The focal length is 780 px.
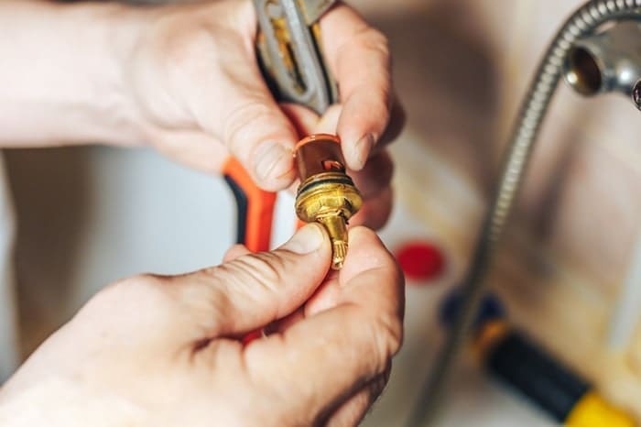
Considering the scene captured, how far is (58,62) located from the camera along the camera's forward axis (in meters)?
0.53

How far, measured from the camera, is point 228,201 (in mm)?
754

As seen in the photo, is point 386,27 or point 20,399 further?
point 386,27

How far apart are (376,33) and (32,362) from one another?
0.26 m

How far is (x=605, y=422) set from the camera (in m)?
0.56

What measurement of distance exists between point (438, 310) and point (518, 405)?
104 mm

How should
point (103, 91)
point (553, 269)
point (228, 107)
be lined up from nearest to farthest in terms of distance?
1. point (228, 107)
2. point (103, 91)
3. point (553, 269)

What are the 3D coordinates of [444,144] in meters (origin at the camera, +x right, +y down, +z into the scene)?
(0.12, -0.06, 0.73)

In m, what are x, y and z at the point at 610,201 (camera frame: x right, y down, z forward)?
(0.22, -0.01, 0.59)

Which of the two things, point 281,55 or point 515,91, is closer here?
point 281,55

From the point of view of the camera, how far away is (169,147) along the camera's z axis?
1.77ft

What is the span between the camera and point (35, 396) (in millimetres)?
277

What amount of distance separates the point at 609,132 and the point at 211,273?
362 millimetres

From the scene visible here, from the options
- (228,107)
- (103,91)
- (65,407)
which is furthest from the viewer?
(103,91)

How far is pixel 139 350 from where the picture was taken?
0.90 feet

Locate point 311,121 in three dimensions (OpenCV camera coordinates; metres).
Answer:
(0.00, -0.05, 0.44)

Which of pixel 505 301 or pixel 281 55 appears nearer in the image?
pixel 281 55

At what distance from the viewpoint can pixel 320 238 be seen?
332 millimetres

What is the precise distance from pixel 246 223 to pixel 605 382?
0.33 metres

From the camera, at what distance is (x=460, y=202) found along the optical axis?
0.74 meters

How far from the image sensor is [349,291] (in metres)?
0.31

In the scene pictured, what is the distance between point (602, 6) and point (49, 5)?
0.36 m

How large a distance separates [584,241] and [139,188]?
41 centimetres
